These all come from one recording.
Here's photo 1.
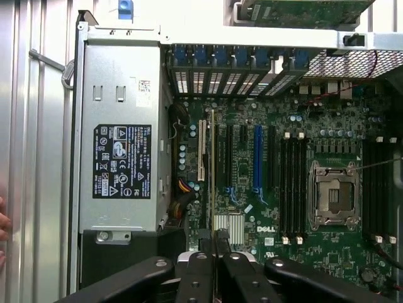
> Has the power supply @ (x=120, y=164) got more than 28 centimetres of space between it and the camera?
No
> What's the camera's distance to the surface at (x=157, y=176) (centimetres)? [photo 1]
21.7 centimetres
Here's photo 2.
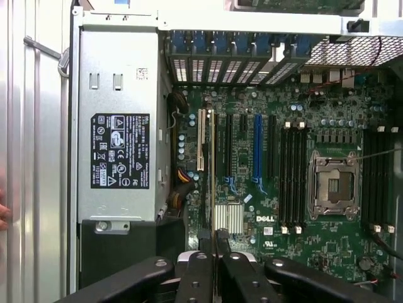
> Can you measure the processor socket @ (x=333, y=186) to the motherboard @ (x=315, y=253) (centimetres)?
10.4 centimetres
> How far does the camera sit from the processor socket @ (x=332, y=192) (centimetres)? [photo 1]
36.3 centimetres
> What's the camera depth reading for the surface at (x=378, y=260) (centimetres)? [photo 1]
36.5 centimetres
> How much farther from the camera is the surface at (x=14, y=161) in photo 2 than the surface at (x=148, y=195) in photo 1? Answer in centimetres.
15.3 centimetres
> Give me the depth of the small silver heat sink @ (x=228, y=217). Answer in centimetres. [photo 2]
35.4 centimetres
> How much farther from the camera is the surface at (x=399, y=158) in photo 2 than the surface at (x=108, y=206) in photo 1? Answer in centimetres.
15.0 centimetres
